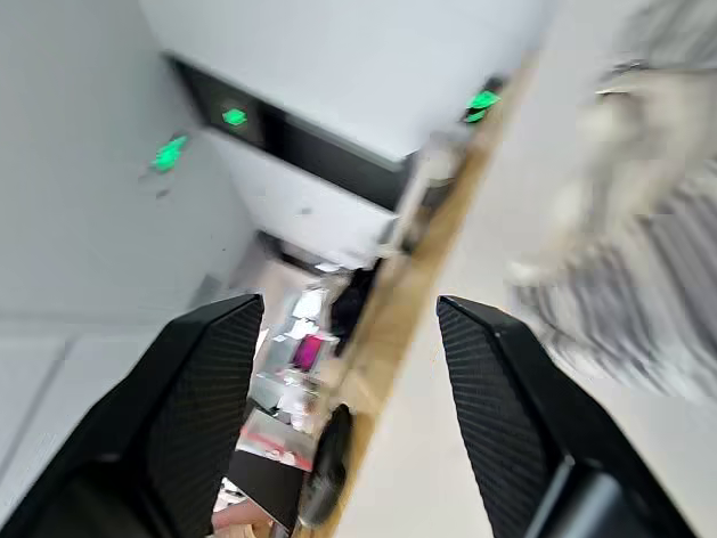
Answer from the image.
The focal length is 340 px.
Q: Estimate how far the spot at (683,481) lies from the spot at (434,156) in the physical scene. Use millimeters.
A: About 603 mm.
Q: Report the depth value at the spot at (683,481). Use millimeters.
A: About 110 mm.
Q: Measure the spot at (186,463) to the spot at (209,325), straight line. Use millimeters.
A: About 26 mm.
